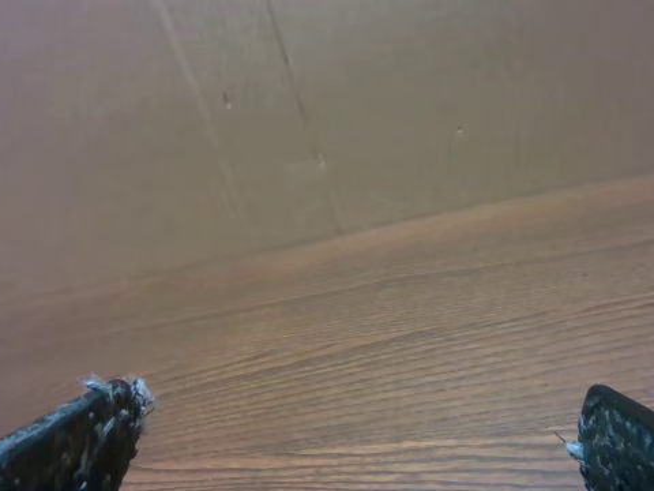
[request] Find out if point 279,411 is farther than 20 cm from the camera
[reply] Yes.
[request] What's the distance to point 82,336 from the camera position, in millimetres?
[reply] Roughly 634 mm.
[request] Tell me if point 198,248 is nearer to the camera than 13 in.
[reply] No.
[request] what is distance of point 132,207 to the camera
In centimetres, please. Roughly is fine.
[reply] Roughly 72 cm.
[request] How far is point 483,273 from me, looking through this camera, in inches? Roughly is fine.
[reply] Roughly 18 in.
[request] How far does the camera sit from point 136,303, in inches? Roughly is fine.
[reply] Roughly 27 in.
